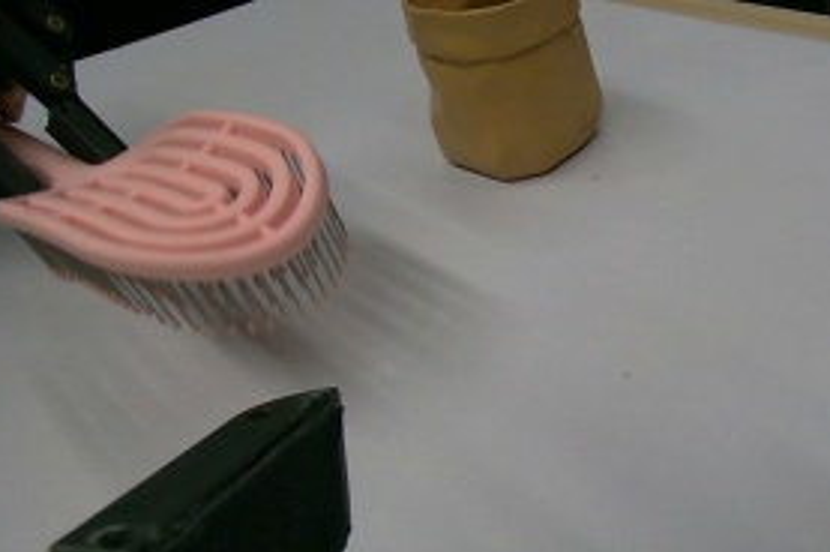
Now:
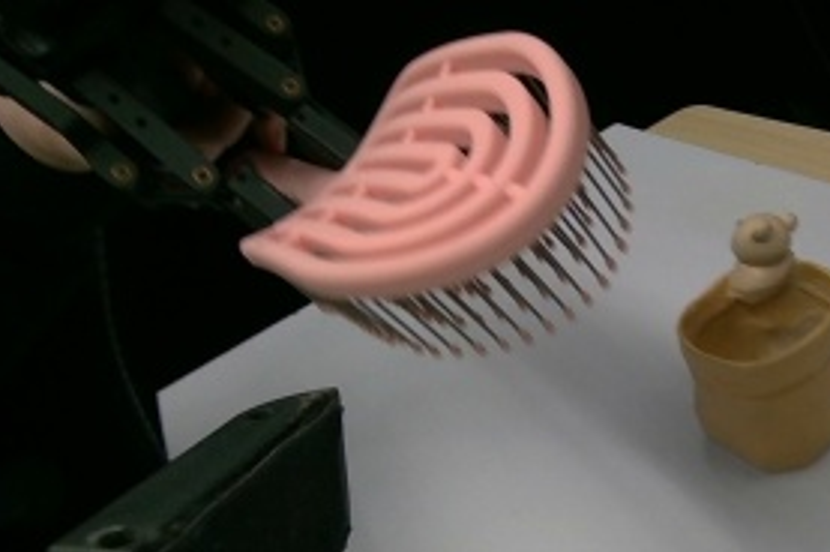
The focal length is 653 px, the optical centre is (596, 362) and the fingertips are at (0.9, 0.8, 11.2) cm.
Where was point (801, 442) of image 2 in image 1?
[537, 135]
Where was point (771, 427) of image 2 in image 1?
[504, 111]
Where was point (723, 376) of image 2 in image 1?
[449, 38]
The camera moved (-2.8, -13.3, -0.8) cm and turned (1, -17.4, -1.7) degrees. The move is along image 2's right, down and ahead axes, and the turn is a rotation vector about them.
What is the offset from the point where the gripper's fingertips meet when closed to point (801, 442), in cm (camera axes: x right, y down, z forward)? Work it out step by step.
In image 1: (537, 135)
Lens distortion: small
With the camera's turn undone = (537, 135) rotated by (-1, 17.4, 1.7) degrees = (744, 145)
Shift in y = 145 - 442 = -297 px
Pixels from centre = 145 - 362 = -217 px
Depth = (focal length × move down - pixels from centre × move ahead) / shift = (653 × (-13.3) - (-217) × (-0.8)) / (-297) = (-8684.9 - 173.6) / (-297) = -8858.5 / (-297) = 29.8 cm
Right of the camera = (x - centre x) × depth / focal length = (801 - 596) × 29.8 / 653 = 9.4 cm
Down from the camera = (y - centre y) × depth / focal length = (442 - 362) × 29.8 / 653 = 3.7 cm
From the fingertips = (right, down, depth) - fingertips = (9.4, 3.7, 29.8) - (0.9, 0.8, 11.2) = (8.5, 2.9, 18.6) cm
Would closing now pinch that exact spot? no
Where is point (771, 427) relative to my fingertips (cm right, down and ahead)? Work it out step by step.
In image 1: (504, 111)
Lens distortion: small
With the camera's turn undone = (504, 111) rotated by (-1, 17.4, 1.7) degrees = (711, 123)
Shift in y = 123 - 427 = -304 px
Pixels from centre = 123 - 362 = -239 px
Depth = (focal length × move down - pixels from centre × move ahead) / shift = (653 × (-13.3) - (-239) × (-0.8)) / (-304) = (-8684.9 - 191.2) / (-304) = -8876.1 / (-304) = 29.2 cm
Right of the camera = (x - centre x) × depth / focal length = (771 - 596) × 29.2 / 653 = 7.8 cm
Down from the camera = (y - centre y) × depth / focal length = (427 - 362) × 29.2 / 653 = 2.9 cm
From the fingertips = (right, down, depth) - fingertips = (7.8, 2.9, 29.2) - (0.9, 0.8, 11.2) = (6.9, 2.1, 18.0) cm
Would closing now pinch that exact spot? no
